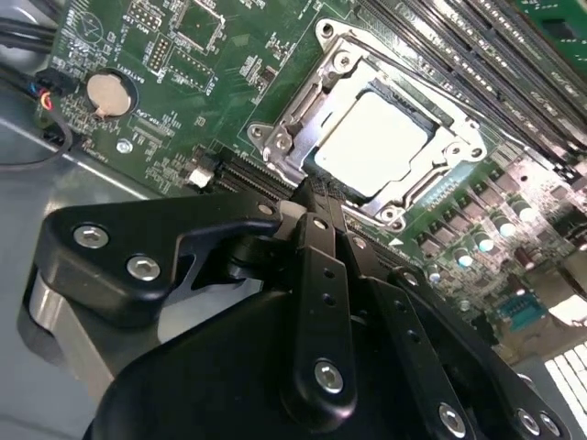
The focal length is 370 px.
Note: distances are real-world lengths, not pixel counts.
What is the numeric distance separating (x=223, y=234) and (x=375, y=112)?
10.1 centimetres

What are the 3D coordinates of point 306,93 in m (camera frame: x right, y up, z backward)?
(0.007, 0.056, -0.162)

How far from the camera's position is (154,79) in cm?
16.7

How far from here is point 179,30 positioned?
155 mm

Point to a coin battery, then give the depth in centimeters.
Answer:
[108,93], 16.6 centimeters

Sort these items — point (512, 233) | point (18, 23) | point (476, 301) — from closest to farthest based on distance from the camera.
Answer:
point (18, 23), point (512, 233), point (476, 301)

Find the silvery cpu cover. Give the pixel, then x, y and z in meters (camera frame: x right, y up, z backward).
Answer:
(287,124), at (-0.002, 0.044, -0.171)

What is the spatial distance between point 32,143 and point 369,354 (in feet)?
0.607

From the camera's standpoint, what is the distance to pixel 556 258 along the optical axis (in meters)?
0.214

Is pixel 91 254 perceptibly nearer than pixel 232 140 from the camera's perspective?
Yes

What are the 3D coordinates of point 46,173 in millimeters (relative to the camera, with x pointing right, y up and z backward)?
(-116, 21, -170)

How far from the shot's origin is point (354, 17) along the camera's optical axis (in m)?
0.148

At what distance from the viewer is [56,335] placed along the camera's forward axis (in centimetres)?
7.2

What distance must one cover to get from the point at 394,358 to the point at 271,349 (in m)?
0.026

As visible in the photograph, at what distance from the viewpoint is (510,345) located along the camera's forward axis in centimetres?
23.1

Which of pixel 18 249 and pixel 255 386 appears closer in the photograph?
pixel 255 386

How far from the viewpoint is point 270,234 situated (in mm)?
112

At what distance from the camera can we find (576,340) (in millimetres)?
205

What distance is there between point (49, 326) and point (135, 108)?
0.426 ft
